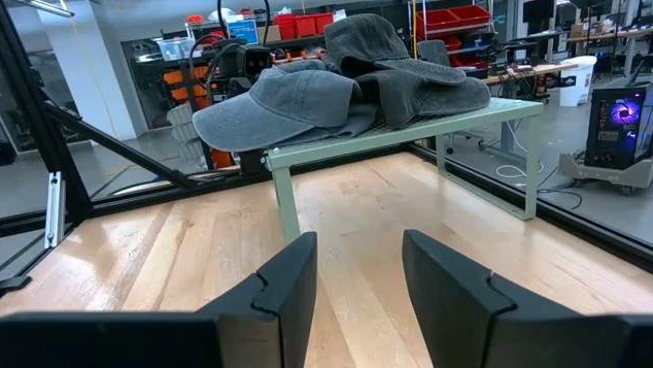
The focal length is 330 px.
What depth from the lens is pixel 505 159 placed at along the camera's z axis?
127.67 inches

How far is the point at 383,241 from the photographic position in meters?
0.438

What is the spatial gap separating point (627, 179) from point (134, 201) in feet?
9.321

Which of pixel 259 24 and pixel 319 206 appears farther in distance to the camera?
pixel 259 24

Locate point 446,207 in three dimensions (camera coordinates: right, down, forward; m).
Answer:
(0.183, 0.036, 0.505)

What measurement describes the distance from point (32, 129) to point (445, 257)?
2.593ft

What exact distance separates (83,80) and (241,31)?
3.851m

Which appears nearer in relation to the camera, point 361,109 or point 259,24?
point 361,109

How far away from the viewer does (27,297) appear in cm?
43.4

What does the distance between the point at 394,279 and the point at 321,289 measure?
8.1cm

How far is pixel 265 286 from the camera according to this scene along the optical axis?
67mm

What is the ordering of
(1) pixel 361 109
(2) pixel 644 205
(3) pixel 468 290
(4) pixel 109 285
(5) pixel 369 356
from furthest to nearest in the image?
(2) pixel 644 205
(4) pixel 109 285
(1) pixel 361 109
(5) pixel 369 356
(3) pixel 468 290

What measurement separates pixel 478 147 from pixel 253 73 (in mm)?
3630

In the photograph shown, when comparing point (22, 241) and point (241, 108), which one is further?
point (22, 241)

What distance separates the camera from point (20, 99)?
588 mm

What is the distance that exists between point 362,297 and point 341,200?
263mm

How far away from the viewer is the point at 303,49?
2509 mm

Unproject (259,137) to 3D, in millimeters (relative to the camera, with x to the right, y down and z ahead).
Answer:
(-77, -53, 377)

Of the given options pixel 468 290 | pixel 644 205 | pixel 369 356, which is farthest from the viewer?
pixel 644 205

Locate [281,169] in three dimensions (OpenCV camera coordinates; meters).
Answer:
(-0.046, -0.015, 0.345)

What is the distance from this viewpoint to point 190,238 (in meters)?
0.535

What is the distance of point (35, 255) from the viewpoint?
0.569 m

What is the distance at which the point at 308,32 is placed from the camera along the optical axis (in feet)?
8.138
